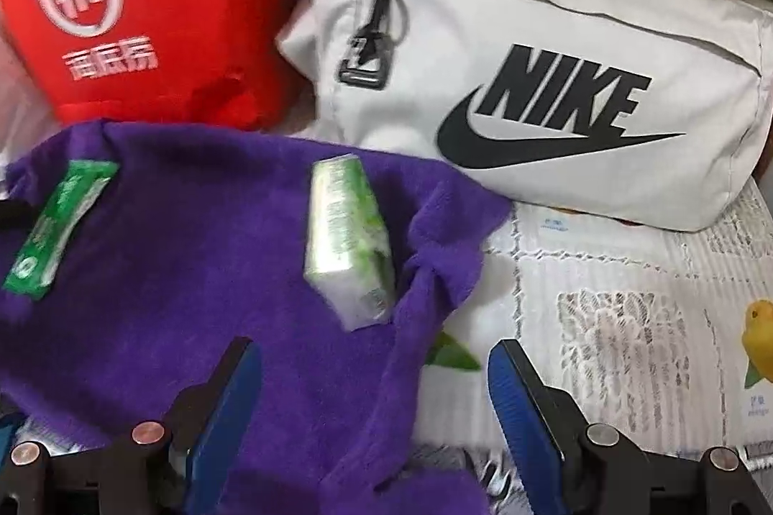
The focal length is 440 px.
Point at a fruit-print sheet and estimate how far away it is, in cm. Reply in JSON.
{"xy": [654, 319], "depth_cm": 21.2}
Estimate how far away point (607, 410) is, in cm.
18.5
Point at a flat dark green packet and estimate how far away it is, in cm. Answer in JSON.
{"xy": [57, 229], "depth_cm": 27.4}
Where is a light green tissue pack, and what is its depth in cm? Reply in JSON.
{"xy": [349, 240], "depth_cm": 19.0}
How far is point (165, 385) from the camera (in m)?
0.20
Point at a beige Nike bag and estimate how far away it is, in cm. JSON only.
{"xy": [546, 60], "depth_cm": 20.7}
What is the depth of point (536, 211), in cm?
26.9
